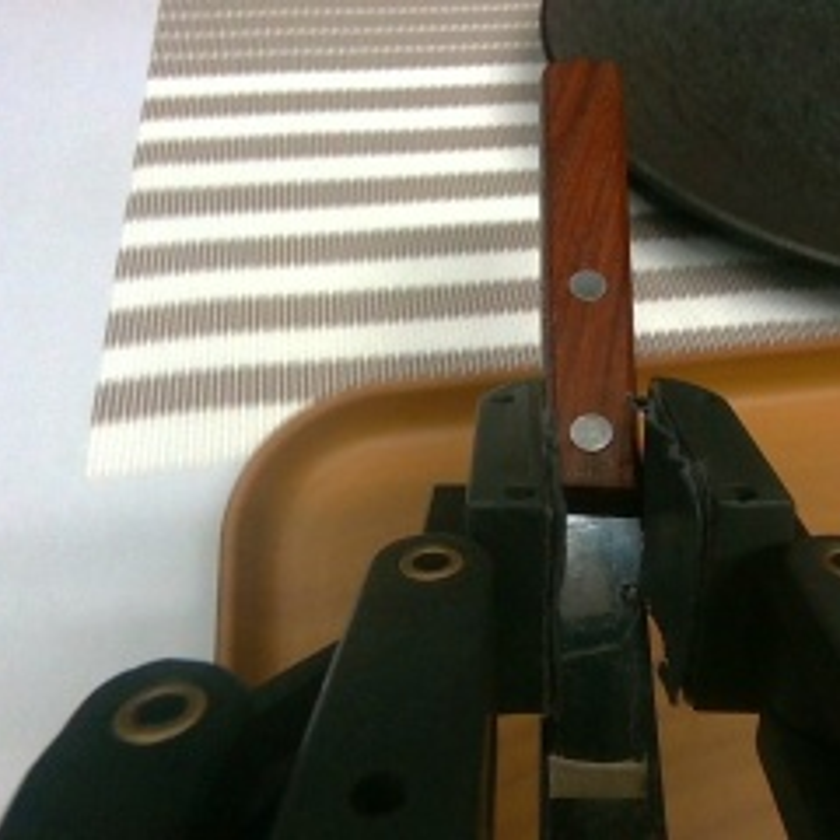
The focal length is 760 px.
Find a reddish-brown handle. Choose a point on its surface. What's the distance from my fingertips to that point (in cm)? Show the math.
Where the fingertips would meet: at (589, 471), depth ≈ 11.4 cm
Reddish-brown handle: at (582, 148), depth ≈ 12.3 cm
Ahead = object depth - fingertip depth = 12.3 - 11.4 = 0.9 cm
Right of the fingertips ≈ 0.0 cm
Down from the fingertips ≈ -5.2 cm
Total distance = √(ahead² + right² + down²) = √(0.9² + 0.0² + (-5.2)²) = 5.3 cm
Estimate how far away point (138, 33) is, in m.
0.26
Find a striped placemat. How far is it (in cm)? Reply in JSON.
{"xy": [330, 257], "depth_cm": 20.7}
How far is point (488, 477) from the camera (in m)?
0.08
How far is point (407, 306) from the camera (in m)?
0.20
